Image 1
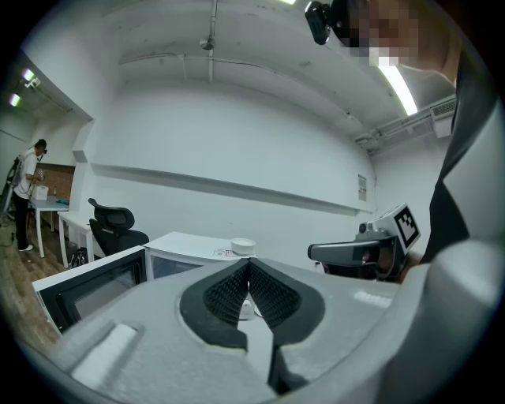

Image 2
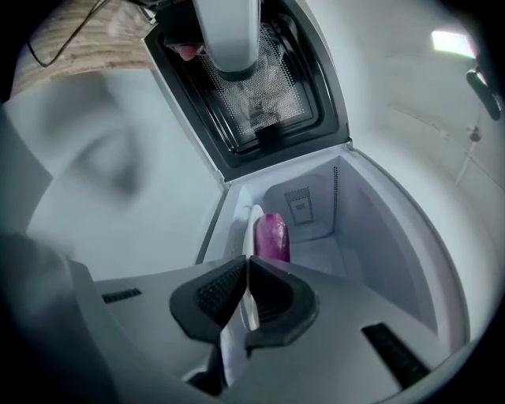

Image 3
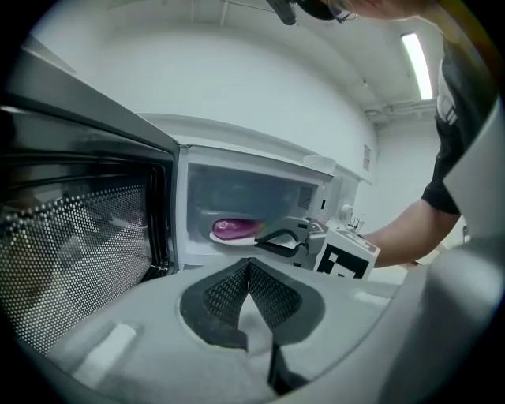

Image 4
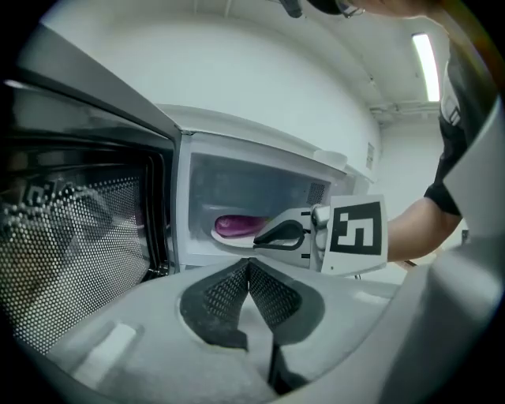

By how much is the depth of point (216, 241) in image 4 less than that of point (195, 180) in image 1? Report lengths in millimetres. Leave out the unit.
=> 1195
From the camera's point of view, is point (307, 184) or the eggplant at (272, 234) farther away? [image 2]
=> point (307, 184)
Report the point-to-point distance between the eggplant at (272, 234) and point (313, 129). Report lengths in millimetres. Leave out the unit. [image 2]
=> 168
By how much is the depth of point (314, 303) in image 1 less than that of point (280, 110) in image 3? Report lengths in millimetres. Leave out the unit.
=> 1159
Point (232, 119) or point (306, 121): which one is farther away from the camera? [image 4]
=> point (306, 121)
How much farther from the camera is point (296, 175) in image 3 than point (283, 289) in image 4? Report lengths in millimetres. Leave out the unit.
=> 176
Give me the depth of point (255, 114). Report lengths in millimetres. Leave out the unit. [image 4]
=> 1079
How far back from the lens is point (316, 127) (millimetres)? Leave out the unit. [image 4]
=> 1315
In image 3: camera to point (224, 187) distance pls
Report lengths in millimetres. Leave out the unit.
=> 476
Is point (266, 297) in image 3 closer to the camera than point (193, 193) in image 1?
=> yep
